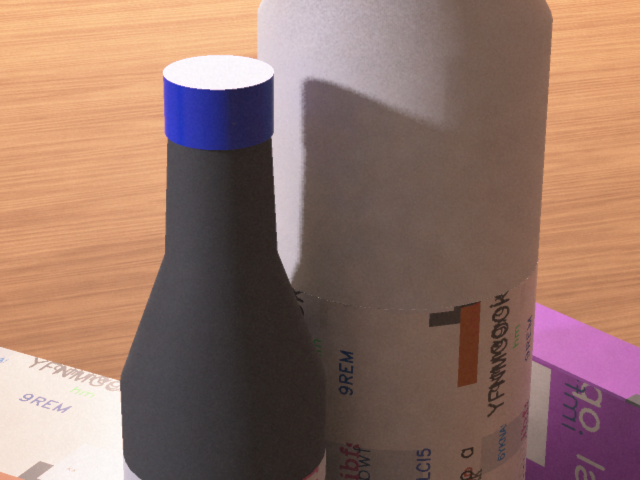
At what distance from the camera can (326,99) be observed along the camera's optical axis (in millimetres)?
499

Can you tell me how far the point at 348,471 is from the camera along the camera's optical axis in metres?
0.542

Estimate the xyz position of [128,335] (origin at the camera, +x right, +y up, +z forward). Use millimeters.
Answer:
(-92, -46, 848)

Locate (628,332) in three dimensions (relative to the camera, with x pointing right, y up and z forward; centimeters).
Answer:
(15.0, -4.5, 85.5)

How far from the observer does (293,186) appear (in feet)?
1.697

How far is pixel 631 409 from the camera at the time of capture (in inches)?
23.51

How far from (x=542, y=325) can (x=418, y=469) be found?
129mm

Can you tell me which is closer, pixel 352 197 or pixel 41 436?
pixel 352 197

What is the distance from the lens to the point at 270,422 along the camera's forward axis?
0.490m

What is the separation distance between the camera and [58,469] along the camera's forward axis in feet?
2.304

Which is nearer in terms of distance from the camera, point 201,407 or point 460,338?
point 201,407

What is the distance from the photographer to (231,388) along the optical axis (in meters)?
0.486

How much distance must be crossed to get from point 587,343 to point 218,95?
226 millimetres

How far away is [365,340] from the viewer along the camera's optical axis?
1.715ft

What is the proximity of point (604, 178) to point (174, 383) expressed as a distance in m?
0.598

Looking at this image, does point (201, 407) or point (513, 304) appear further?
point (513, 304)

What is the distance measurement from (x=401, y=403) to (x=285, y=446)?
49 millimetres
